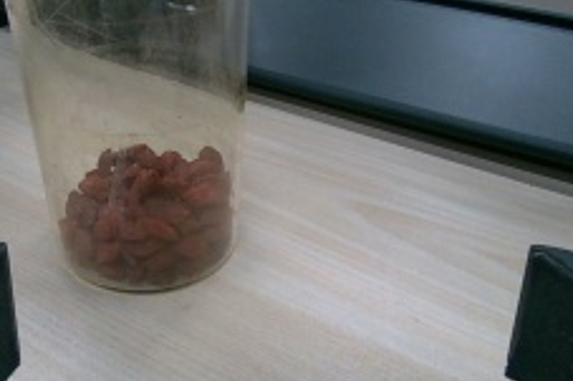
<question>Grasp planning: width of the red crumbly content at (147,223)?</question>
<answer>0.052 metres</answer>
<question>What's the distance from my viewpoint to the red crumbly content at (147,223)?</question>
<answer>0.163 metres</answer>
